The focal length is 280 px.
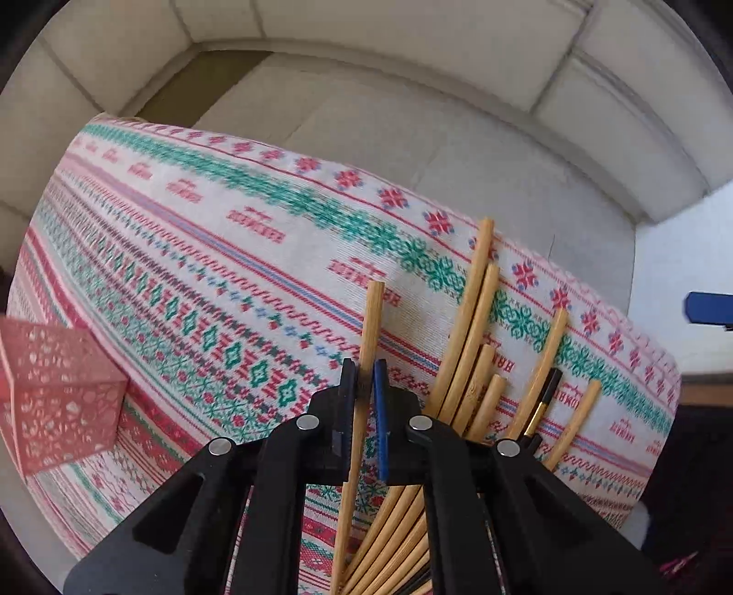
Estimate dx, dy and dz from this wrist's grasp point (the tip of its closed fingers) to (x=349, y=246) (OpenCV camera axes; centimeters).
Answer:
(-0.8, -6.0, 0.6)

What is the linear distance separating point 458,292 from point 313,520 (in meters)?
0.142

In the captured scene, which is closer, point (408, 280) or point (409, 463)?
point (409, 463)

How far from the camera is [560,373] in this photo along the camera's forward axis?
12.0 cm

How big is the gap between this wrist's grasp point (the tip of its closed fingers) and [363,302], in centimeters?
3.3

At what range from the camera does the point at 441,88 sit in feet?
1.674

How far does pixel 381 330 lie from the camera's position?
0.129m

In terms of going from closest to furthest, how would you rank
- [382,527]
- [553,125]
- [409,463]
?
1. [409,463]
2. [382,527]
3. [553,125]

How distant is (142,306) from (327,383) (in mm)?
128

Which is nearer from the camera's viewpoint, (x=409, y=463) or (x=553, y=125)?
(x=409, y=463)

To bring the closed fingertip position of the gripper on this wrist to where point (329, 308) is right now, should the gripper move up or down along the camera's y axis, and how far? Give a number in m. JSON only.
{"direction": "up", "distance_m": 0.031}

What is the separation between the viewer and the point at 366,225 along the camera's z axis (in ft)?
0.451

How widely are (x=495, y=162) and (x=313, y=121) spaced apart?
15.73 inches

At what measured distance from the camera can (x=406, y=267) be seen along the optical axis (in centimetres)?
13.2

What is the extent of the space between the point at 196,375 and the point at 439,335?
12.8 cm

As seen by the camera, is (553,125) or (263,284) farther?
(553,125)

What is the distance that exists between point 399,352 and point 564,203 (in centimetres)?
59.5

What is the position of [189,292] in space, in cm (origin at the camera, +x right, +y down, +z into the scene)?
(-9.9, -0.4, 13.7)

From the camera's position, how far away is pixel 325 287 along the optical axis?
13.4cm

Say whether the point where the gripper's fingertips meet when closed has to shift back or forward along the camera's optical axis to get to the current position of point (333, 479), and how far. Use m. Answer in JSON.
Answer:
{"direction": "back", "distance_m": 0.064}

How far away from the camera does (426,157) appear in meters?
0.498

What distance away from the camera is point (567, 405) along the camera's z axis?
12.0 centimetres

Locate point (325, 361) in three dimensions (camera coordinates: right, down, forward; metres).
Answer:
(-0.019, 0.029, 0.128)

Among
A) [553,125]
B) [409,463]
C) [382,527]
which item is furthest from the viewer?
[553,125]

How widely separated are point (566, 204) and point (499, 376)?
1.886 feet

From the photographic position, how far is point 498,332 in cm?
12.8

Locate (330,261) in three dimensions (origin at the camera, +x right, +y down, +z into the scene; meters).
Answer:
(-0.018, -0.018, 0.136)
